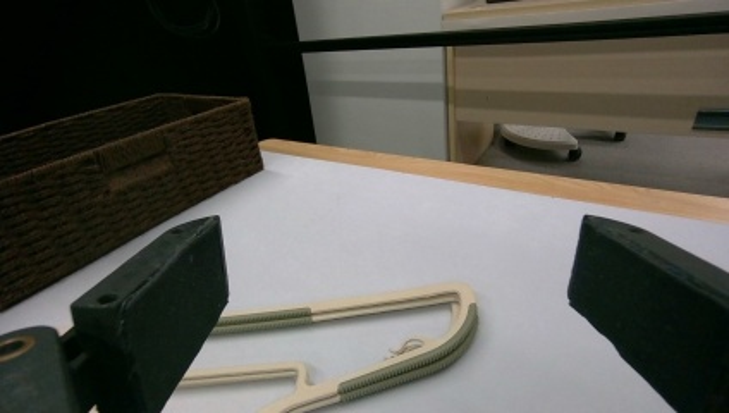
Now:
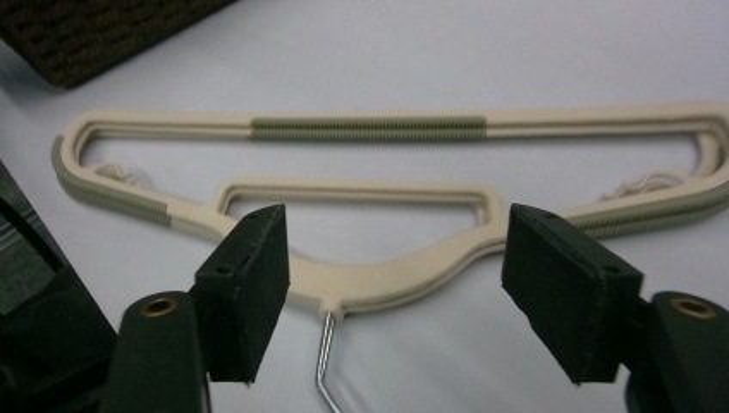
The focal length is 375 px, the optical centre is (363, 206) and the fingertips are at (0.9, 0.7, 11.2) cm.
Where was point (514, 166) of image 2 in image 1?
[328, 342]
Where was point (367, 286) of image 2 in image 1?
out of view
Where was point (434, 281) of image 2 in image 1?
out of view
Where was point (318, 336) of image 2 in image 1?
out of view
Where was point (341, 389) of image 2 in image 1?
out of view
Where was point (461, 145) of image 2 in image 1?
[297, 329]
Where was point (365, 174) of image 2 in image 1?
[220, 362]
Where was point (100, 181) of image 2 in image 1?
out of view
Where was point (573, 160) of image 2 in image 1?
[369, 333]
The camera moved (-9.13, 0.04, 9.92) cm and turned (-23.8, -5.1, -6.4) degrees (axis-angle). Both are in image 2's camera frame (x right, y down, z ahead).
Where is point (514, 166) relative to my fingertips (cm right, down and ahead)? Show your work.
In image 1: (328, 342)
Lens distortion: small
Without the rotation = (328, 342) rotated by (23.8, 5.1, 6.4) degrees = (357, 178)
Disparity in x = 357 - 514 = -157 px
Pixels from centre = 357 - 363 = -6 px
Depth = (focal length × move right - pixels from centre × move ahead) / disparity = (375 × (-9.13) - (-6) × 9.92) / (-157) = (-3423.75 - (-59.52)) / (-157) = -3364.23 / (-157) = 21.4 cm
Right of the camera = (x - centre x) × depth / focal length = (514 - 363) × 21.4 / 375 = 8.6 cm
Down from the camera = (y - centre y) × depth / focal length = (166 - 206) × 21.4 / 375 = -2.3 cm
Offset = (right, down, depth) - fingertips = (8.6, -2.3, 21.4) - (0.9, 0.7, 11.2) = (7.7, -3.0, 10.2) cm
Would closing now pinch that exact spot? no
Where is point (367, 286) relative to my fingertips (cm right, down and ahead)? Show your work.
In image 1: out of view, so can't triangulate
Depth by eye ≈ 17.5 cm
Right of the camera = (x - centre x) × depth / focal length = (367 - 363) × 17.5 / 375 = 0.2 cm
Down from the camera = (y - centre y) × depth / focal length = (286 - 206) × 17.5 / 375 = 3.7 cm
Offset = (right, down, depth) - fingertips = (0.2, 3.7, 17.5) - (0.9, 0.7, 11.2) = (-0.7, 3.0, 6.3) cm
Would closing now pinch that exact spot? no
